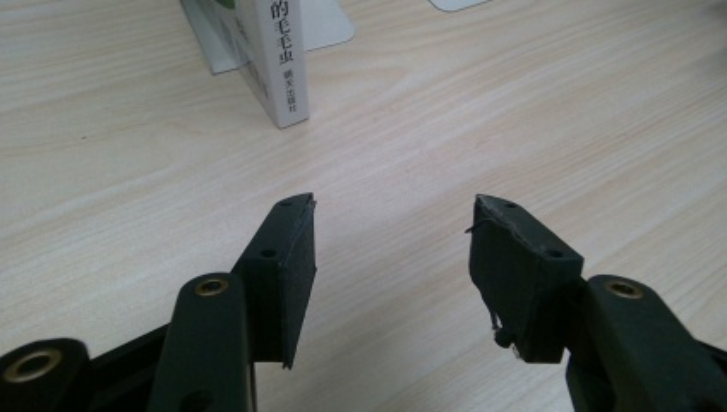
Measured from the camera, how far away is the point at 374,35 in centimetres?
21.8

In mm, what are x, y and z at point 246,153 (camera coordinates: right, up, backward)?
(-53, 23, -168)

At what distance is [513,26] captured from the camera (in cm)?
23.4

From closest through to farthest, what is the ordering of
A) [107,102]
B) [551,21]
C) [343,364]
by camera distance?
[343,364], [107,102], [551,21]

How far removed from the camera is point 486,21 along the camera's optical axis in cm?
23.4

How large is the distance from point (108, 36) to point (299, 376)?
0.664 feet

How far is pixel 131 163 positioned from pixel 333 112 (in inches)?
3.70

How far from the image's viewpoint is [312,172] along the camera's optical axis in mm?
166

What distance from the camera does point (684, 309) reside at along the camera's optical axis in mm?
148

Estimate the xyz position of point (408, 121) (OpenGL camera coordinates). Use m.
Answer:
(0.024, 0.042, -0.187)

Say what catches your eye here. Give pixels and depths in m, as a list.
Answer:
- pale divider plate (331, 26): 0.217 m

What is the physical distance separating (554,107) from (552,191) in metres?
0.057

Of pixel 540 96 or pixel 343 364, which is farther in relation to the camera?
pixel 540 96

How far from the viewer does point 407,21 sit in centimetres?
22.6

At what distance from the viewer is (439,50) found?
216 millimetres

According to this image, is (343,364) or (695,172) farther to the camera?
(695,172)

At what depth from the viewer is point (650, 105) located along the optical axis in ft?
0.681
